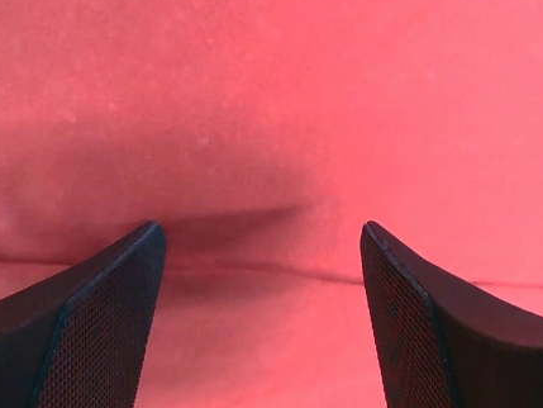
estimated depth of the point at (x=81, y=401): 3.7 inches
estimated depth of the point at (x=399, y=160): 7.0 inches
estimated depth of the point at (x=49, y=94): 5.1 inches
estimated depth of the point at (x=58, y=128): 5.3 inches
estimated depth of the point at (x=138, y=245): 5.0 inches
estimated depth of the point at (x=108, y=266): 4.3 inches
